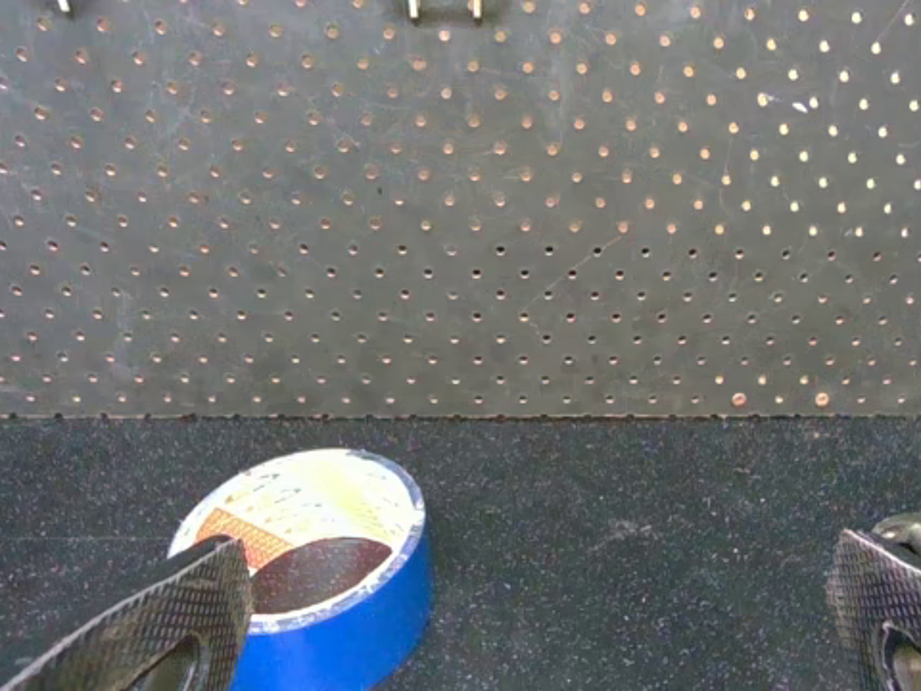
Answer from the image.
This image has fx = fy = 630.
Q1. Does shifting the gripper rightward move it away from the tape roll at column 321, row 509? (yes/no)
A1. yes

Q2. Does a 2 inches forward stroke of the gripper carry the fingertips past the tape roll at column 321, row 509? (yes/no)
A2. no

